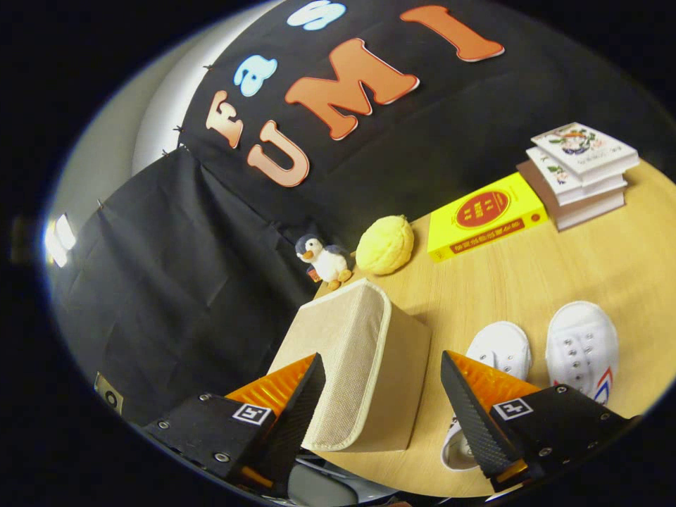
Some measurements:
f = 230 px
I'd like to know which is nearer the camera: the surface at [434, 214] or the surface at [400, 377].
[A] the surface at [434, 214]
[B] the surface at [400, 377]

[B] the surface at [400, 377]

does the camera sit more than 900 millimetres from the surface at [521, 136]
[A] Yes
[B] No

[B] No

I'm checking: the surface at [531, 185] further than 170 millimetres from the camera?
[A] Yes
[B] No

[A] Yes

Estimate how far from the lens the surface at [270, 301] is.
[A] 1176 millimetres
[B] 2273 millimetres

[A] 1176 millimetres

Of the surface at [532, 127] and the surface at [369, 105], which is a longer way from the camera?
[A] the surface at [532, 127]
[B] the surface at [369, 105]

[B] the surface at [369, 105]

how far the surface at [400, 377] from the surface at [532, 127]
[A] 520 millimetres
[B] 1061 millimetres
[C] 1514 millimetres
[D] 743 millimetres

[D] 743 millimetres

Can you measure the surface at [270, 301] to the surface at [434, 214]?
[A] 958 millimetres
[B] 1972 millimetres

[A] 958 millimetres

